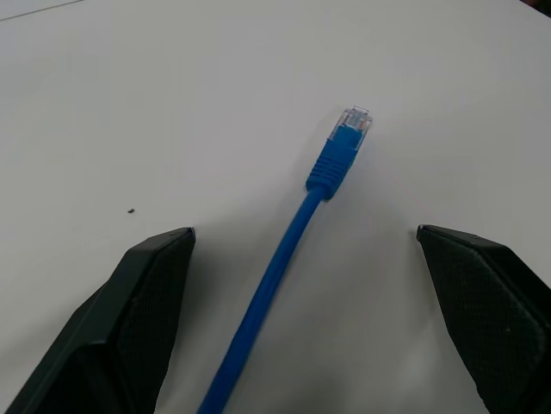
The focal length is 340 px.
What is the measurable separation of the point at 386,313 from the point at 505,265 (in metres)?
0.035

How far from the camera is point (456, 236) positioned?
84mm

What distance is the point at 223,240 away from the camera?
10.2cm

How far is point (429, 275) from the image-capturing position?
101 millimetres

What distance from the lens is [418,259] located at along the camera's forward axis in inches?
4.06

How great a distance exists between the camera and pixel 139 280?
0.214ft

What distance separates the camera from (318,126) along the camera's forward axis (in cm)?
12.9

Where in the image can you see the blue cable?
(293,246)

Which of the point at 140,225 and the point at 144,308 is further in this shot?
the point at 140,225

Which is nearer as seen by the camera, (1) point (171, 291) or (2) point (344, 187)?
(1) point (171, 291)

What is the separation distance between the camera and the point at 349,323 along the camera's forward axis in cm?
9.2

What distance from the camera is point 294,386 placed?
83 mm

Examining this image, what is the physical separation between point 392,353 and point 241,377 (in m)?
0.040

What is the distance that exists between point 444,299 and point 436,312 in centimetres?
1.4

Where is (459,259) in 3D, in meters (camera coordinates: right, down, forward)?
(0.044, 0.012, 0.079)

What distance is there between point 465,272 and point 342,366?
3.8 centimetres

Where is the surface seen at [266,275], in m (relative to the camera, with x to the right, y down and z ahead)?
(-0.001, 0.018, 0.090)
